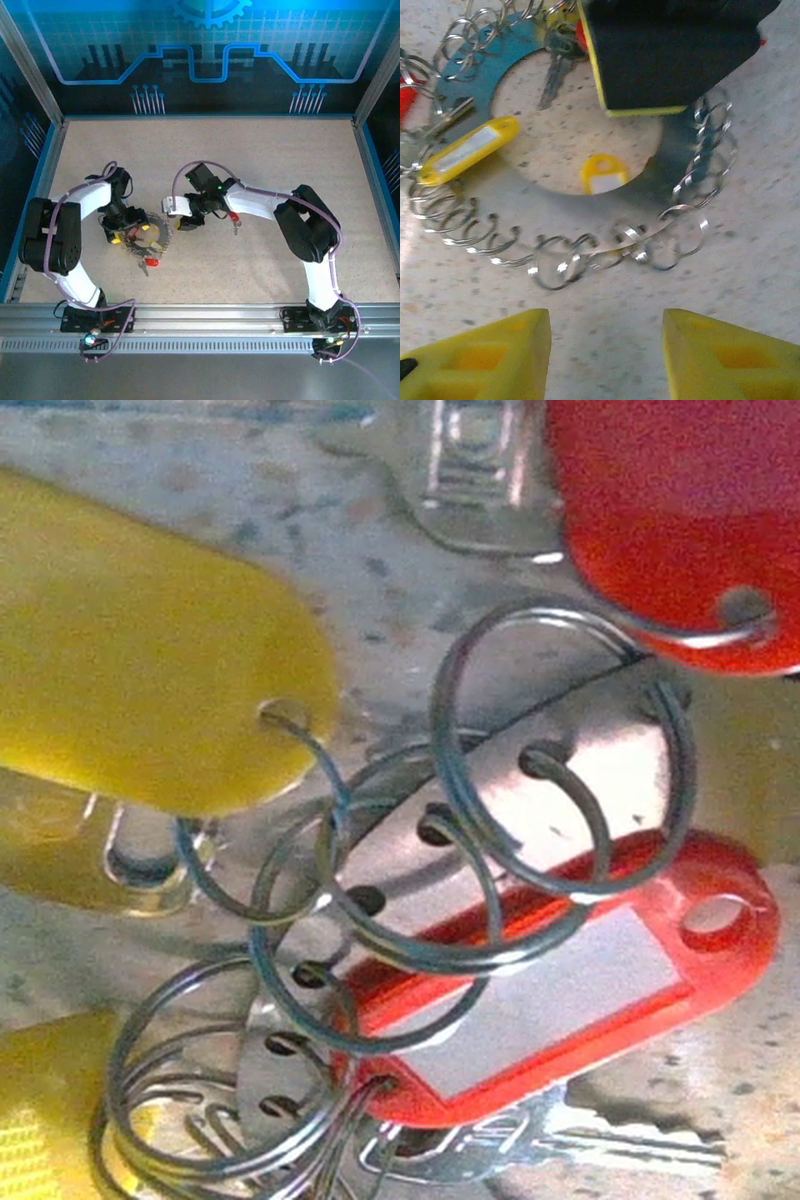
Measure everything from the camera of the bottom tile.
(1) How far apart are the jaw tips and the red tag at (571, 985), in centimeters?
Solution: About 1.5 cm.
